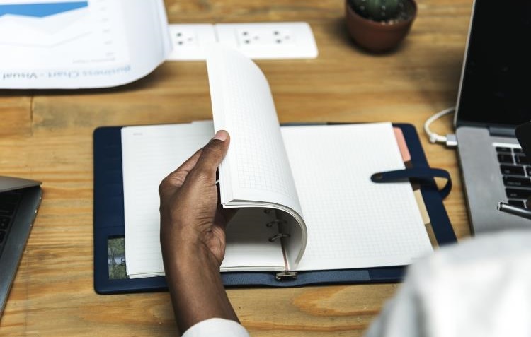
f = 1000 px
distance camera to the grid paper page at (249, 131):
93.7 cm
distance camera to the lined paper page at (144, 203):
97.9 cm
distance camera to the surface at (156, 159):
102.2 cm
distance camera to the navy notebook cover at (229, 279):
93.1 cm
